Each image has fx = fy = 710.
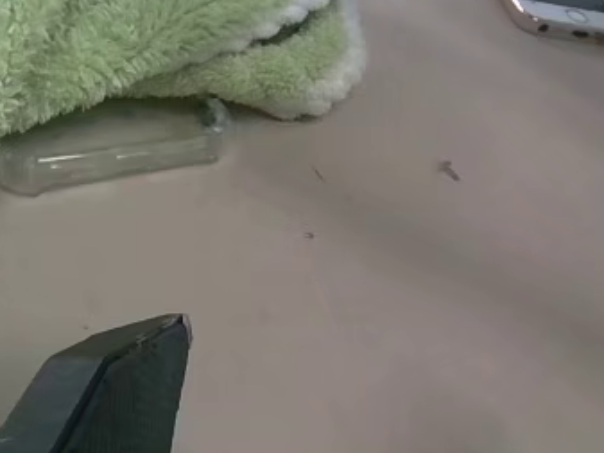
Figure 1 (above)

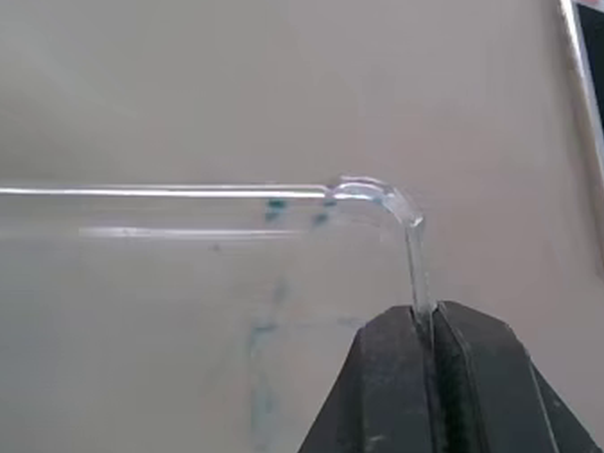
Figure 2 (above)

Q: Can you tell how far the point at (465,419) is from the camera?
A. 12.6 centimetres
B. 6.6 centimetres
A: B.
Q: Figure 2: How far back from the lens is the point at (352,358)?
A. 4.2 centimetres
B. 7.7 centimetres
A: B.
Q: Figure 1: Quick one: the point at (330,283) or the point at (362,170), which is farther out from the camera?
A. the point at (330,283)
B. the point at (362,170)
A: B.
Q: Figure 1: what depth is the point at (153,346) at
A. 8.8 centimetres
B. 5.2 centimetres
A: A.
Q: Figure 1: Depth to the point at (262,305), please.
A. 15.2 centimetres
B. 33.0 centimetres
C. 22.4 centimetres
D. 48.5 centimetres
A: A.
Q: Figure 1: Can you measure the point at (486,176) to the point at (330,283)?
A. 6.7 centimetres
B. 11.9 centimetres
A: A.
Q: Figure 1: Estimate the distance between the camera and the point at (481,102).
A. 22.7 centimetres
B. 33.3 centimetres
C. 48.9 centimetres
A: A.
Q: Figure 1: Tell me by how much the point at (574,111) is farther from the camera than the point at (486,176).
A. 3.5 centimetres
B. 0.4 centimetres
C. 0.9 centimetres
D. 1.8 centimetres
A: A.
